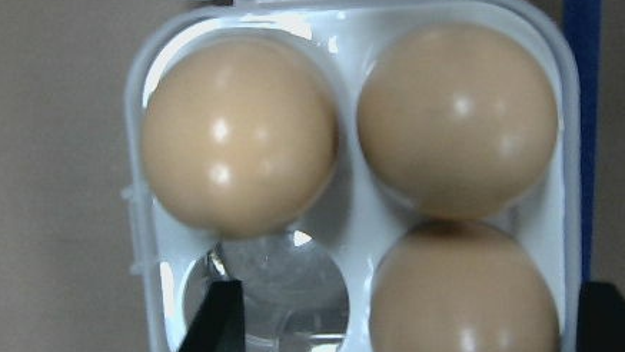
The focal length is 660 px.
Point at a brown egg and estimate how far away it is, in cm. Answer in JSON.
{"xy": [464, 318], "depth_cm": 13.3}
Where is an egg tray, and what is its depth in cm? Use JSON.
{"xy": [356, 221], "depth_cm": 16.0}
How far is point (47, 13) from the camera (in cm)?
18.2
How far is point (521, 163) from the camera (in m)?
0.126
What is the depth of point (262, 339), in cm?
16.8
